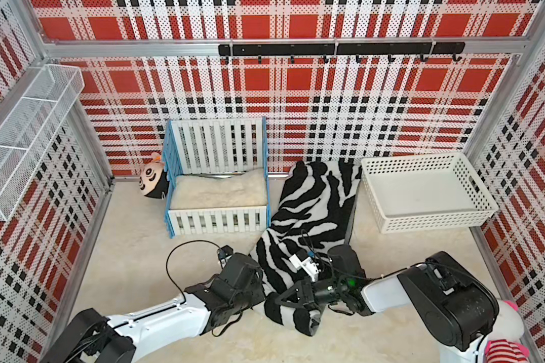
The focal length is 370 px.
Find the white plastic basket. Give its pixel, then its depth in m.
(457, 199), 1.182 m
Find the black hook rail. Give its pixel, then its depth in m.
(426, 49), 0.905 m
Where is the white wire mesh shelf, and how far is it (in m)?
(24, 148), 0.709 m
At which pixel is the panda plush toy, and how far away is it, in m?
(153, 181), 1.113 m
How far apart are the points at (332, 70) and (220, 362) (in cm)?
79.5
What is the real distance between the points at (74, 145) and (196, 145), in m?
0.36
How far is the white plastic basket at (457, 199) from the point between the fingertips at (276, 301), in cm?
69.4
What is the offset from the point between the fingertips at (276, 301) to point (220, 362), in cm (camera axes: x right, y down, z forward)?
-13.1, 12.8, -4.8
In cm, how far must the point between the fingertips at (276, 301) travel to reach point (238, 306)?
19.7
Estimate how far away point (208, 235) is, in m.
1.09
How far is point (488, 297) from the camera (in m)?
0.55
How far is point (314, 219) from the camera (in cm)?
109.4
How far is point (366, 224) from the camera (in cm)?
112.0
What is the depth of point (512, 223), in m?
1.01
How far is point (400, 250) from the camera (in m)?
1.07
